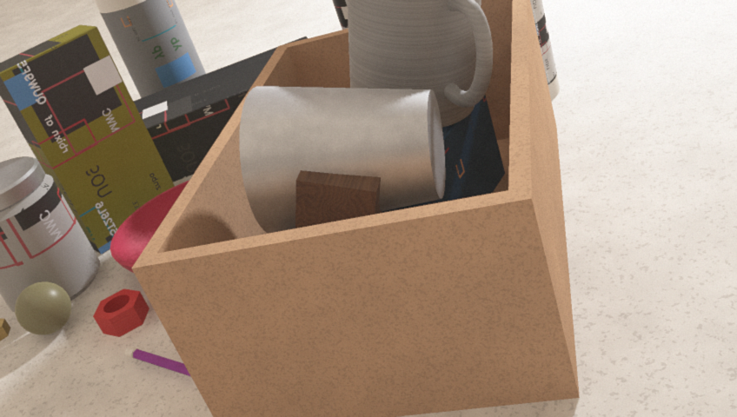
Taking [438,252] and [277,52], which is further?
[277,52]

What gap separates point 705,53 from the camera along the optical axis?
27.03 inches

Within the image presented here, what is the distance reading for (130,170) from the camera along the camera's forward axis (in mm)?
711

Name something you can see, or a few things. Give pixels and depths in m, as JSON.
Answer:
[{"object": "ball", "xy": [43, 308], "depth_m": 0.598}, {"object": "mug", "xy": [422, 49], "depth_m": 0.500}]

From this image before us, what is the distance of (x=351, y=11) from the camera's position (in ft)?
1.687

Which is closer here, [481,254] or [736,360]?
[481,254]

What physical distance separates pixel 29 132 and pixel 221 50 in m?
0.518

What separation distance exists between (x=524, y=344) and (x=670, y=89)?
34.6 centimetres

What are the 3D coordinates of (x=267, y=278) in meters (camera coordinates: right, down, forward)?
(-0.049, 0.034, 0.398)

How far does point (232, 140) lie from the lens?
20.51 inches

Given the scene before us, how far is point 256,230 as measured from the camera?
1.746 ft

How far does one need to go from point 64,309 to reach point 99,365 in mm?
69

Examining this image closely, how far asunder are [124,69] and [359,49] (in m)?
0.794

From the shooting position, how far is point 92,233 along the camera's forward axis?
70.0cm

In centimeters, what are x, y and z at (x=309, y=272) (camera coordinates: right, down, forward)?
(-2.8, 3.1, 39.2)

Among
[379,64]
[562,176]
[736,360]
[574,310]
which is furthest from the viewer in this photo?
[562,176]

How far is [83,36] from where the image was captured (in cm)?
66.1

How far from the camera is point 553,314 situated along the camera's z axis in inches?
15.07
